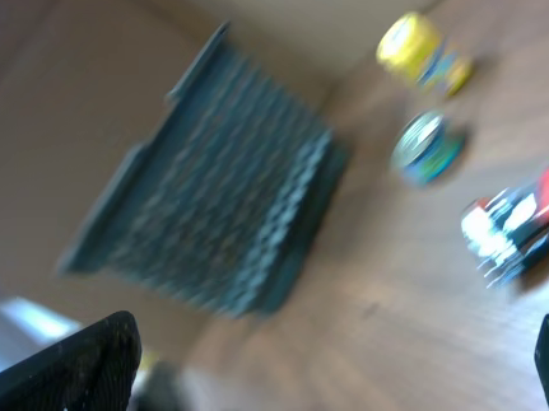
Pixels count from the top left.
### Teleop here, how wide is the can at (417, 55) so I can set the jaws?
1: 6.3 cm 2: 10.3 cm
1

### What size is the can at (417, 55) along its longest edge?
1: 21.5 cm 2: 10.8 cm
2

